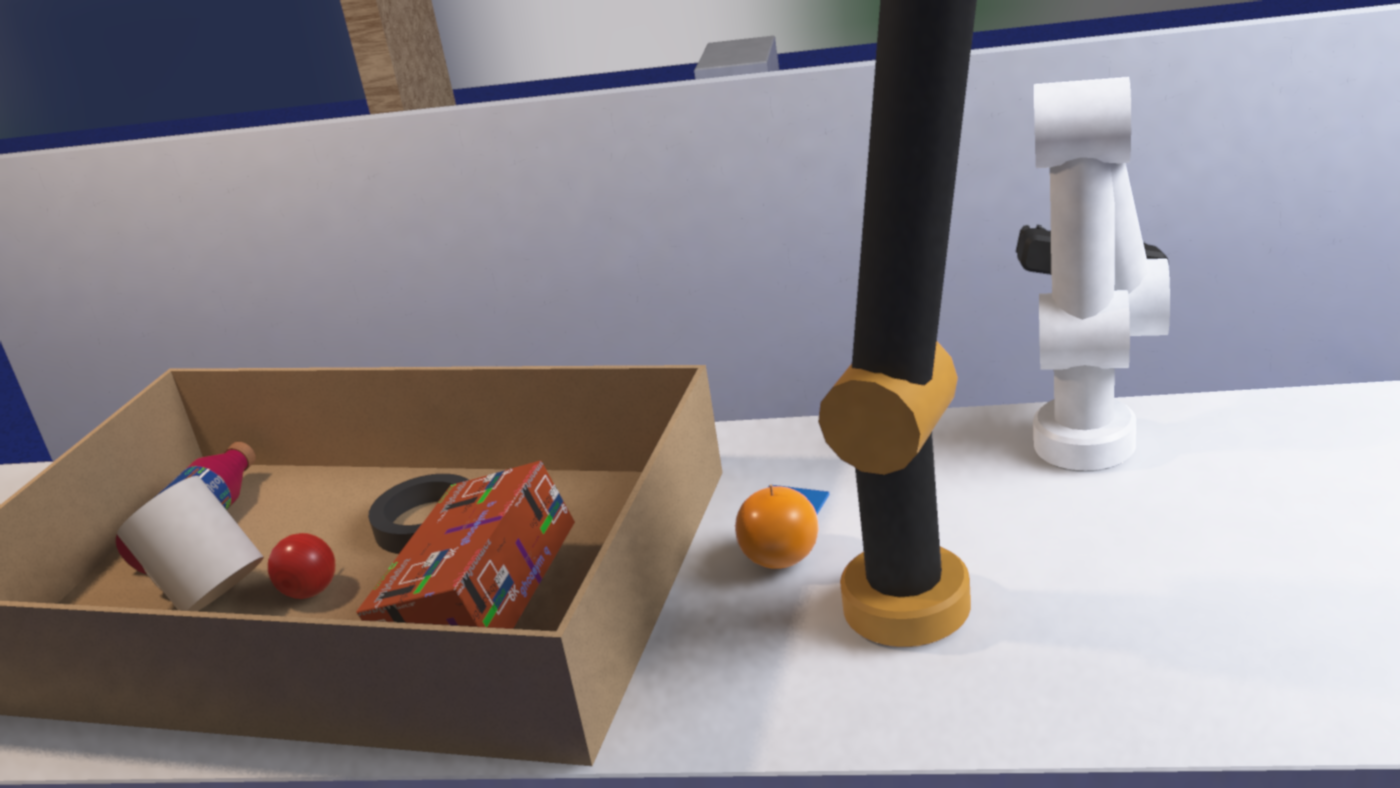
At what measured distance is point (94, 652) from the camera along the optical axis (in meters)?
1.052

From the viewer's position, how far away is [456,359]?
5.811 ft

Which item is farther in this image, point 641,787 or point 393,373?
point 393,373

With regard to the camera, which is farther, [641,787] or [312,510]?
[312,510]

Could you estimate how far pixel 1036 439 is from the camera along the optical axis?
124.0 cm

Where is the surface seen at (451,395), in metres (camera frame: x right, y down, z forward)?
(-0.250, 0.002, 1.335)

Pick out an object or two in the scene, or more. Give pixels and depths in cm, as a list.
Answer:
- box (476, 554): 106.2 cm

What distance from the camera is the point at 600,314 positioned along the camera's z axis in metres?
1.711

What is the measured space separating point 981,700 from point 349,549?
24.59 inches

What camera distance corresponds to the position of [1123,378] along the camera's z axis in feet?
5.446

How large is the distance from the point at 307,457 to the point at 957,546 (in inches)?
27.82

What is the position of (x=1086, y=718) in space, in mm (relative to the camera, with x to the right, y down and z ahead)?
(274, 230, 941)

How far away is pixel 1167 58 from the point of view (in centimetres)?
146.6

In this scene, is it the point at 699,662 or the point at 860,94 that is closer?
the point at 699,662

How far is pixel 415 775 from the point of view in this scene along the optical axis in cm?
98.8

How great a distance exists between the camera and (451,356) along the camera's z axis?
5.807 ft

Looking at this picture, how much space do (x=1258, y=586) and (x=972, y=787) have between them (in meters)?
0.302

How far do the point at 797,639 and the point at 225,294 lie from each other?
3.458 feet
